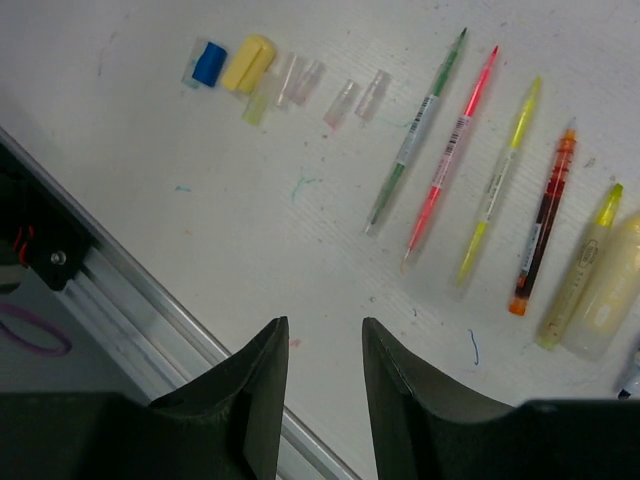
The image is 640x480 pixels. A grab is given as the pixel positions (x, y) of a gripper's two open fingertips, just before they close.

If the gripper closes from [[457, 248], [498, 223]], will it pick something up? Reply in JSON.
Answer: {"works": false, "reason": "slips"}

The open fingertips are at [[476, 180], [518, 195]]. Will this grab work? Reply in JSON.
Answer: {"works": true}

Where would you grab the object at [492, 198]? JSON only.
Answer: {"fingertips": [[473, 179], [521, 193]]}

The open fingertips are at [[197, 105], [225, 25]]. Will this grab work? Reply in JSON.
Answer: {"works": true}

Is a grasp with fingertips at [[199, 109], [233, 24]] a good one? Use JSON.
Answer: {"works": true}

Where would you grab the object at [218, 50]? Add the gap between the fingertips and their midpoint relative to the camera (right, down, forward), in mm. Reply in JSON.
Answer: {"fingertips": [[201, 92], [224, 40]], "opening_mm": 43, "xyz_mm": [-92, -143, 311]}

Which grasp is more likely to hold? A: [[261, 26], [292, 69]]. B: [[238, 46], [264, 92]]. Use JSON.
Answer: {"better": "B", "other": "slips"}

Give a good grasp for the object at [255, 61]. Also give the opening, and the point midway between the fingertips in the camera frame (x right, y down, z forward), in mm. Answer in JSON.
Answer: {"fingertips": [[233, 53], [273, 82]], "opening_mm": 43, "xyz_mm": [-57, -136, 298]}

